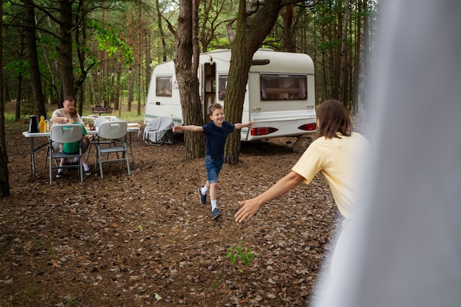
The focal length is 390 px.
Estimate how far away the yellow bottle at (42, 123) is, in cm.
760.5
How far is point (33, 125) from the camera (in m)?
7.352
